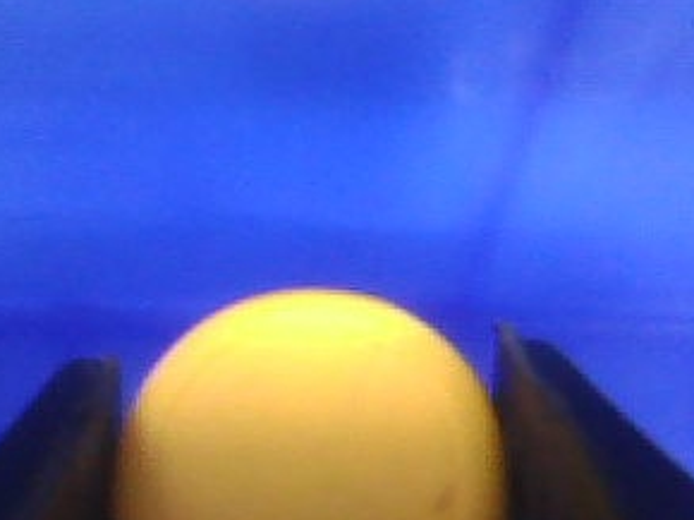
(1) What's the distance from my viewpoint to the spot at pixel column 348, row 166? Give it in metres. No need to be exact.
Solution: roughly 0.13 m
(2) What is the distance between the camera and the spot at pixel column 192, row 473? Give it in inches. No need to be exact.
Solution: roughly 4 in
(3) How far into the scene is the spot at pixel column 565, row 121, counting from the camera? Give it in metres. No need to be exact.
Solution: roughly 0.12 m
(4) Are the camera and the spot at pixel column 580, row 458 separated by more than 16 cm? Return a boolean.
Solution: false
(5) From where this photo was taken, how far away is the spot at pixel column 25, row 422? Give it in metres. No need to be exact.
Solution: roughly 0.10 m
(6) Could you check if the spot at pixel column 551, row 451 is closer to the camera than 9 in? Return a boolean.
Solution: true
